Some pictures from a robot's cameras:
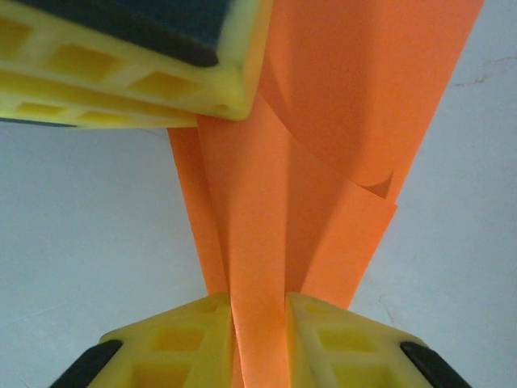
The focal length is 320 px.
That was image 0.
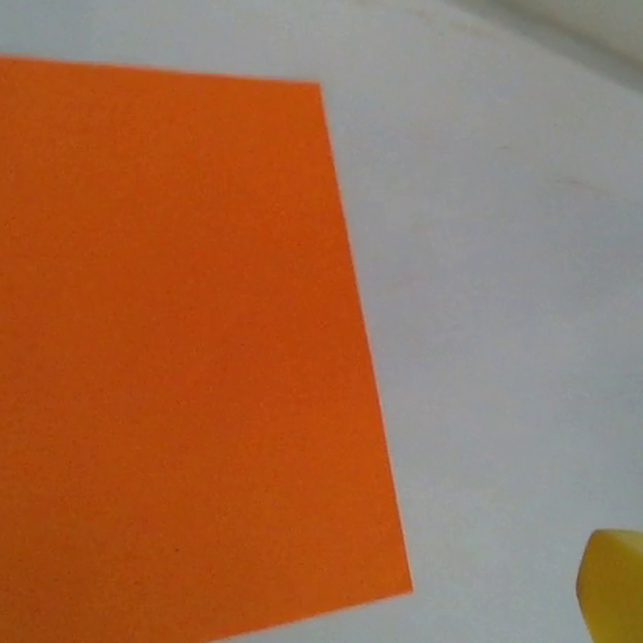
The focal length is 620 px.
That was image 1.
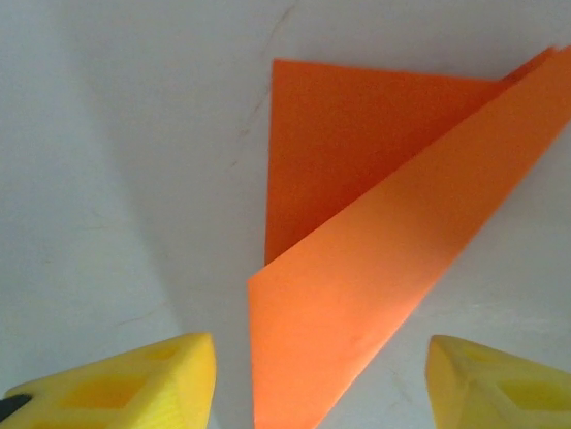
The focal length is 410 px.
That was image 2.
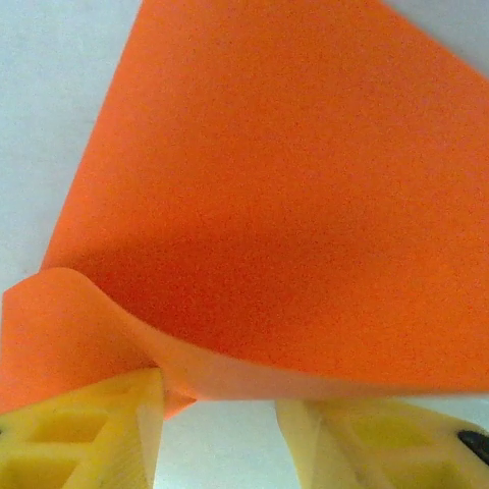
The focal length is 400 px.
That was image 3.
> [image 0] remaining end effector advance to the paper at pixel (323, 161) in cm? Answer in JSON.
{"answer_cm": 3.4}
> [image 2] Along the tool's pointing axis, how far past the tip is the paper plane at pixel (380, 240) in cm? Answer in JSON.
{"answer_cm": 2.9}
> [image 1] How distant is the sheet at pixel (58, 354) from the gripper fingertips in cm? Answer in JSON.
{"answer_cm": 11.7}
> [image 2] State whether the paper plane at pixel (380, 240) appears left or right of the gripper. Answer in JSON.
{"answer": "right"}
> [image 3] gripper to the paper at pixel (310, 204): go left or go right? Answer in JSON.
{"answer": "right"}
